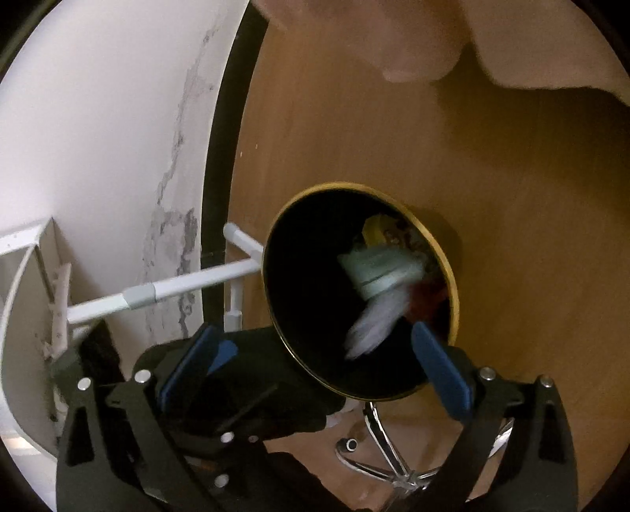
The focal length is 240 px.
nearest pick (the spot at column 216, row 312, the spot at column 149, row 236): the spot at column 149, row 236
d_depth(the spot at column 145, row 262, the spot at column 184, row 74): 195 millimetres
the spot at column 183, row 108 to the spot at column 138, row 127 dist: 157 millimetres
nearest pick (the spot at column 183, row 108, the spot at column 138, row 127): the spot at column 138, row 127
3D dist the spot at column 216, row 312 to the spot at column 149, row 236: 477 millimetres
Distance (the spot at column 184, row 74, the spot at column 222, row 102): 177 millimetres
